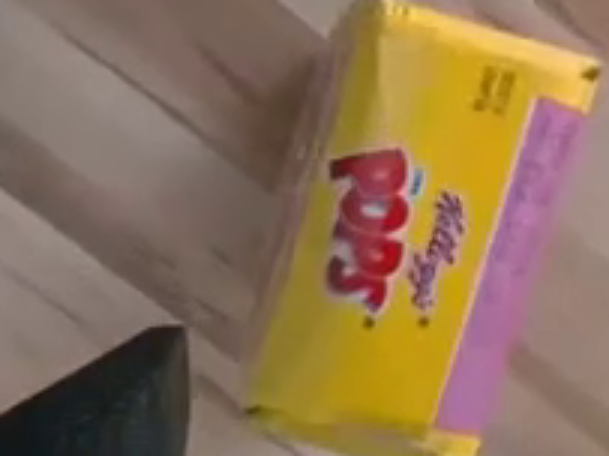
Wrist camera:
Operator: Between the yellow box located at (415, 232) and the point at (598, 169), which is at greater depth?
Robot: point at (598, 169)
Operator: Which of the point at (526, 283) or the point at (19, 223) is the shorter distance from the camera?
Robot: point at (526, 283)
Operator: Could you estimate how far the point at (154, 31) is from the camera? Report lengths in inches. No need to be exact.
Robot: 11
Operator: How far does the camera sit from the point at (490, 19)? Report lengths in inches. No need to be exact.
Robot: 11
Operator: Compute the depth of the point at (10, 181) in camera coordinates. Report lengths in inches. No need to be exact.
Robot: 11
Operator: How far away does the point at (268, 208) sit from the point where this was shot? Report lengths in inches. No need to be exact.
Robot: 11
